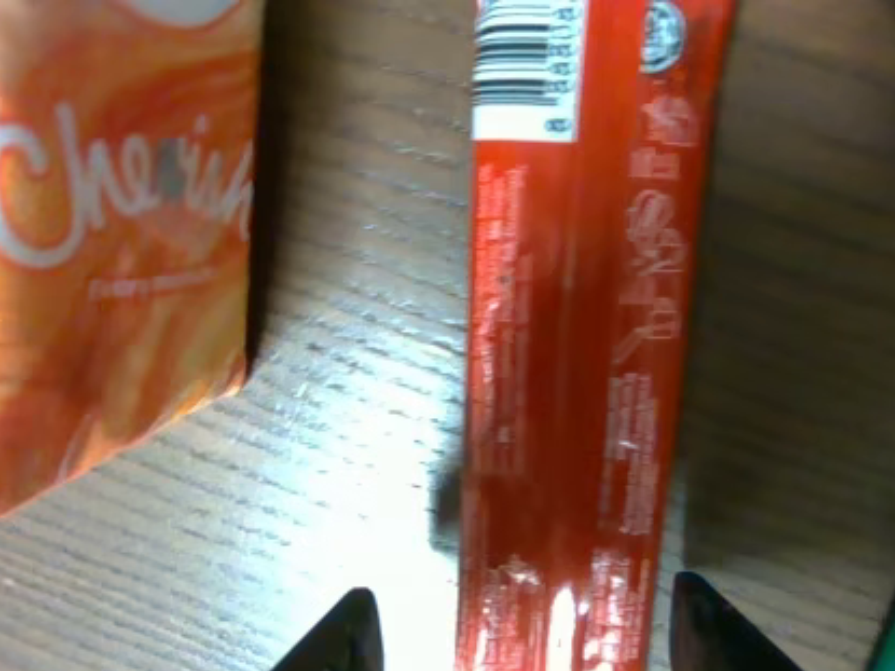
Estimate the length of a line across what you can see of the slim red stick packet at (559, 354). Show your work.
Actual size ≈ 2.7 cm
Endpoints: (470, 343), (680, 369)
Size in pixels = √((680 - 470)² + (369 - 343)²) = 212 px
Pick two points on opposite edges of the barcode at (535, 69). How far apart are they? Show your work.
Actual size ≈ 1.2 cm
Endpoints: (475, 68), (579, 71)
Size in pixels = √((579 - 475)² + (71 - 68)²) = 104 px
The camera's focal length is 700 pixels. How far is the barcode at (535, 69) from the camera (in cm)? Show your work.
Depth = focal length · actual size / size in pixels = 700 · 1.2 / 104 = 8.1 cm
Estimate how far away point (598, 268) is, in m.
0.085
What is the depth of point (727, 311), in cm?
9.6
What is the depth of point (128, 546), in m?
0.122
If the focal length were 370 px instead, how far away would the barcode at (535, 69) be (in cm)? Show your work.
Depth = focal length · actual size / size in pixels = 370 · 1.2 / 104 = 4.3 cm
